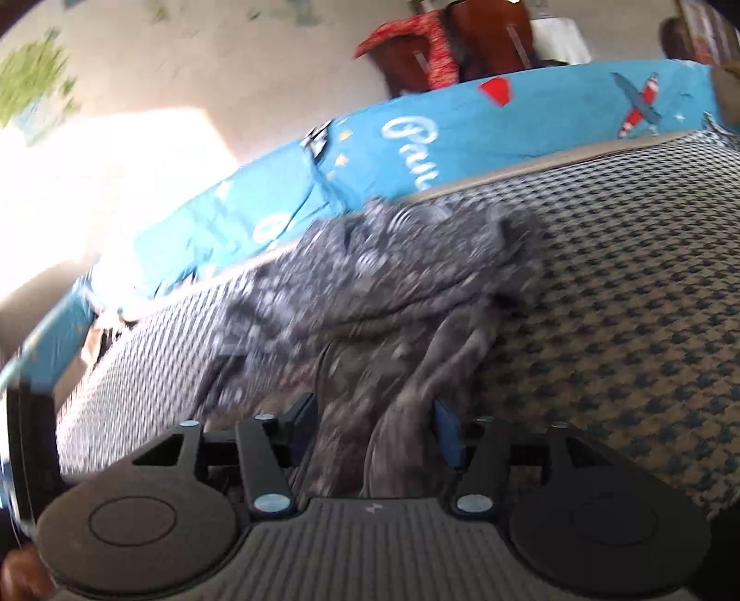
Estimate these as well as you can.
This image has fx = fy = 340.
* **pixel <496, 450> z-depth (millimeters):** 75
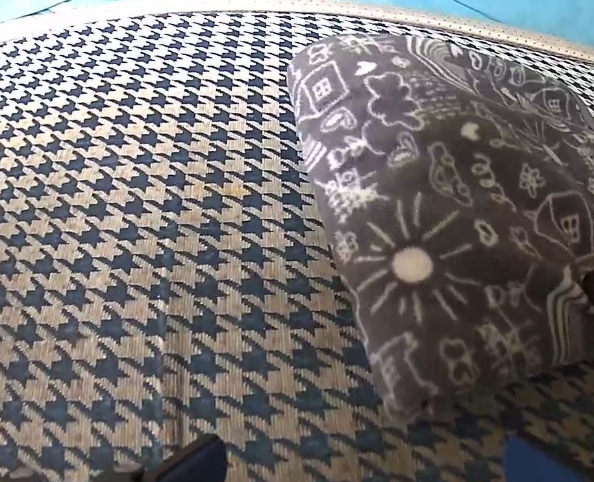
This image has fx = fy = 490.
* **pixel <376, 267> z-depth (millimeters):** 201
